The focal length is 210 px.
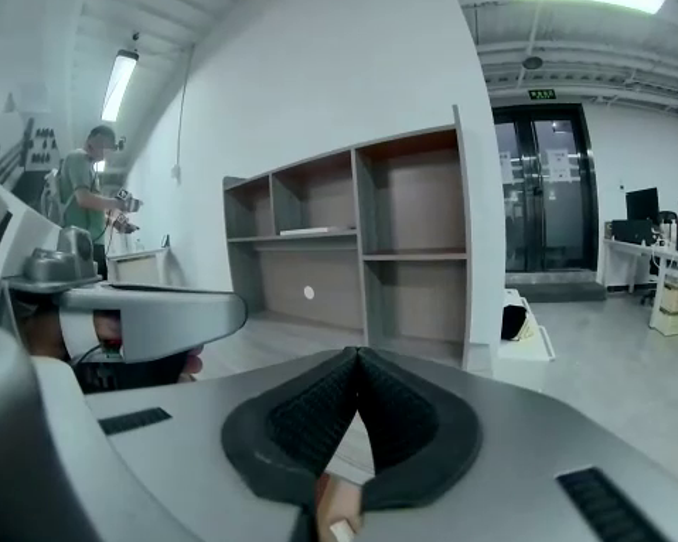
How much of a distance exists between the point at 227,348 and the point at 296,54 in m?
1.150

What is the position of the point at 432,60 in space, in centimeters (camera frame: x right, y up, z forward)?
(26.1, 60.2, 40.6)

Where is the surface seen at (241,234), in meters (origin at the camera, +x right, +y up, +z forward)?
(-0.419, 0.150, 0.870)

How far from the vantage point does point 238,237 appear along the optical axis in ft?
2.822

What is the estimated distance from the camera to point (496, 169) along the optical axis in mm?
414

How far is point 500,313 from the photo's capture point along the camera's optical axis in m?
0.486

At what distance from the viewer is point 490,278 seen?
1.584 ft

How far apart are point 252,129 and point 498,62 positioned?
2.630 m

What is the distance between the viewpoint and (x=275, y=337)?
2.363 ft

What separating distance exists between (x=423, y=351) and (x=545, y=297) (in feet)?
9.404

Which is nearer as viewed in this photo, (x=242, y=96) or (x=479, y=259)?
(x=479, y=259)

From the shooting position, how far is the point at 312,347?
644 millimetres

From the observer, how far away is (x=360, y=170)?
0.498 metres

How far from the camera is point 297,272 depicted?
2.704 feet

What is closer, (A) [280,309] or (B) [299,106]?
(B) [299,106]

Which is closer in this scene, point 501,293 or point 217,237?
point 501,293

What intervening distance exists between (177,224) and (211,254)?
0.602 metres
